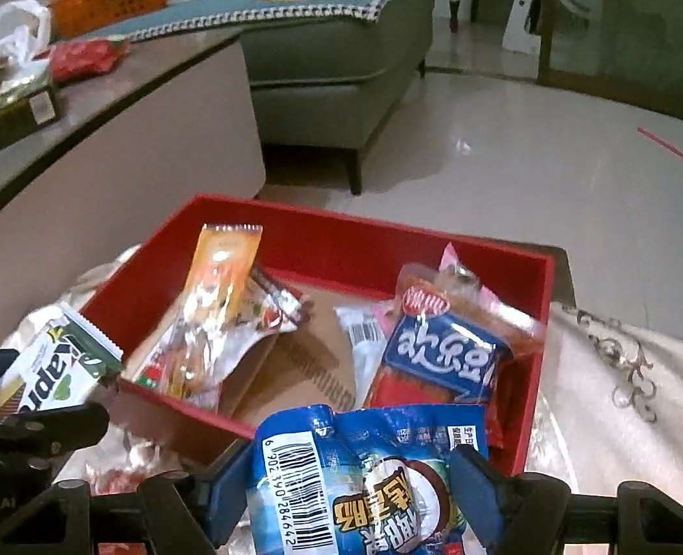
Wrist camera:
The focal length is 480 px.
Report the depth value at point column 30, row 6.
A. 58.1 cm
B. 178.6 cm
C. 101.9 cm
A
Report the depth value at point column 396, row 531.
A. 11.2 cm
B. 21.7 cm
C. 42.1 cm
A
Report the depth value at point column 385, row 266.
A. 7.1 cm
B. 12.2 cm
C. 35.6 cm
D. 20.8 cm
C
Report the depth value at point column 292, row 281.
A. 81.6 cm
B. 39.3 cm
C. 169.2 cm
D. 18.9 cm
B
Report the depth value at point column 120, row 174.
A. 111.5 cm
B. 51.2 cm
B
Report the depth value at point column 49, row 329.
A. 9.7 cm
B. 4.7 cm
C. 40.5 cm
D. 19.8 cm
D
